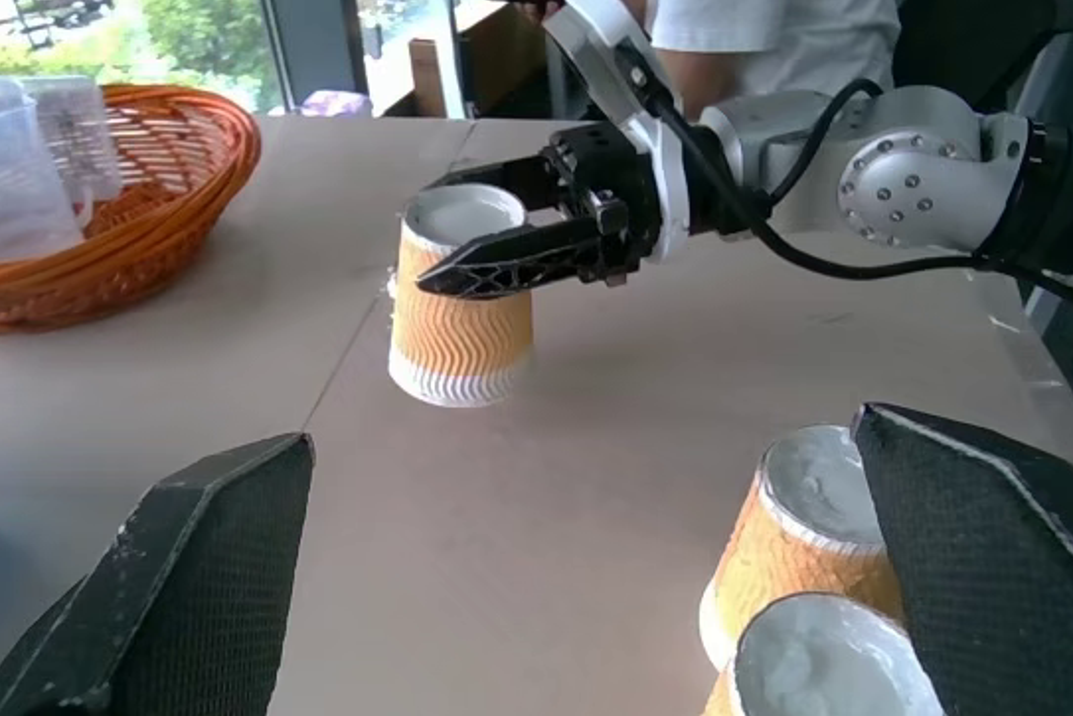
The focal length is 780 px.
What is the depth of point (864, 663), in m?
0.194
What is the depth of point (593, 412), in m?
0.391
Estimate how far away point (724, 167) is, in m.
0.311
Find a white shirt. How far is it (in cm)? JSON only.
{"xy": [797, 0], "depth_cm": 86.1}
